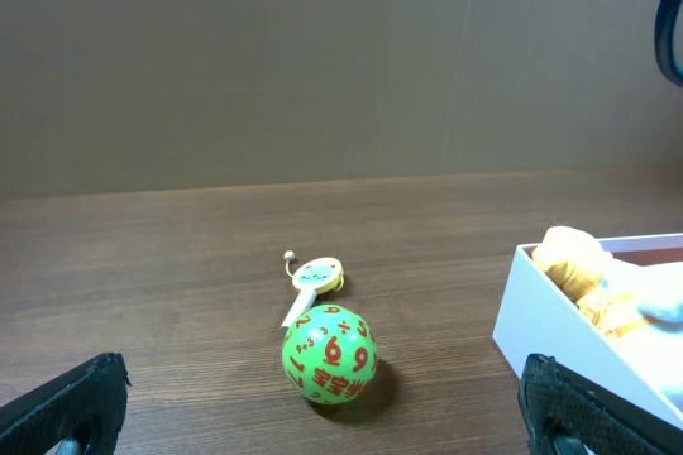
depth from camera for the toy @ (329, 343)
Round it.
It's about 10 inches away.
